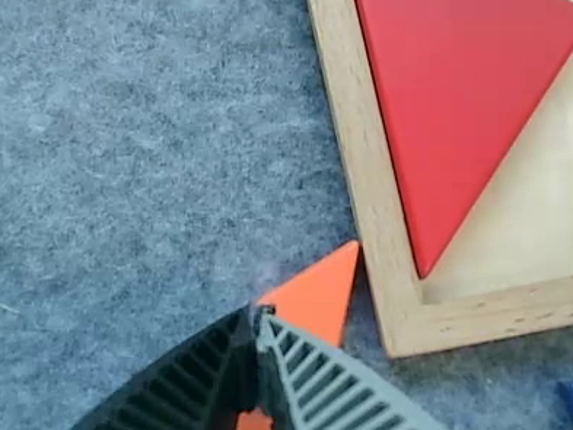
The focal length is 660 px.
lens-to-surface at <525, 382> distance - 13.6cm
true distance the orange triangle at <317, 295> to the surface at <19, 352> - 6.6cm
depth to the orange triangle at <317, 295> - 13.4cm
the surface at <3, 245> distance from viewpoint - 14.8cm
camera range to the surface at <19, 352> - 14.3cm
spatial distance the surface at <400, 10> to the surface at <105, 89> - 6.9cm
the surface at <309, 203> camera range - 14.6cm
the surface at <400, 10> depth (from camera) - 14.4cm
